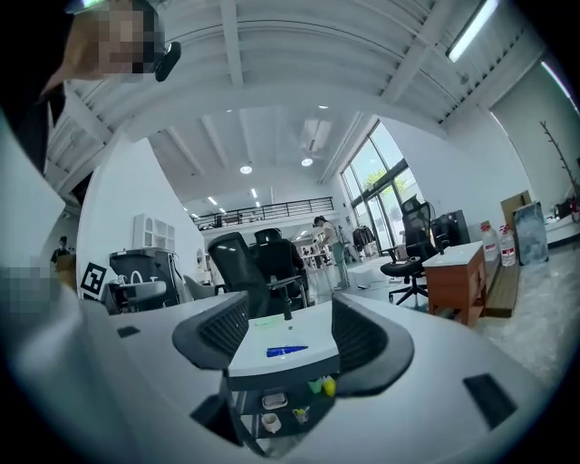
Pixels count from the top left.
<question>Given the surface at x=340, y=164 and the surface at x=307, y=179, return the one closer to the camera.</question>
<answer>The surface at x=340, y=164 is closer to the camera.</answer>
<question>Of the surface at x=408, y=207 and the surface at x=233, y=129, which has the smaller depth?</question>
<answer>The surface at x=408, y=207 is nearer.</answer>
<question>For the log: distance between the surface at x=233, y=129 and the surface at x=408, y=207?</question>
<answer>18.3 feet</answer>
